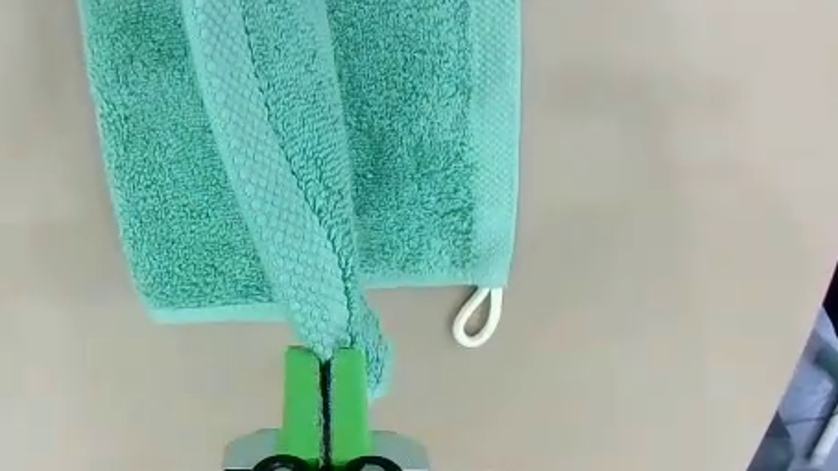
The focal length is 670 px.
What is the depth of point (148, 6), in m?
0.240
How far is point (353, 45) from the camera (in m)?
0.244
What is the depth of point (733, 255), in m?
0.279
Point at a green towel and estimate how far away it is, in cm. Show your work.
Pixel: (366, 87)
Edges: (89, 69), (517, 69)
Size in the image = 517 - 89 = 428 px
Physical size: about 16.7 cm
Depth = focal length * physical size / size in the image = 670 * 16.7 / 428 = 26.1 cm
